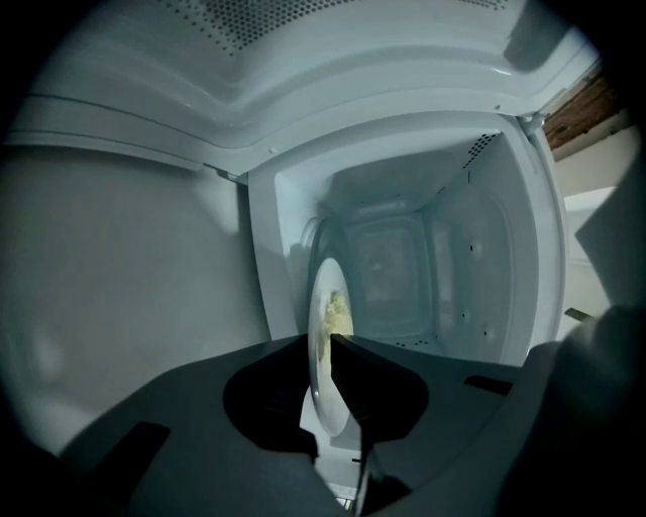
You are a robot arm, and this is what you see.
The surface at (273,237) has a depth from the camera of 10.9cm.
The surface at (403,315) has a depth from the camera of 30.9cm.
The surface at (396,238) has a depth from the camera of 30.9cm.
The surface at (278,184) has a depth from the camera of 10.7cm.
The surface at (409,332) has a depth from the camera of 30.2cm.
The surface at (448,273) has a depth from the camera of 22.9cm.
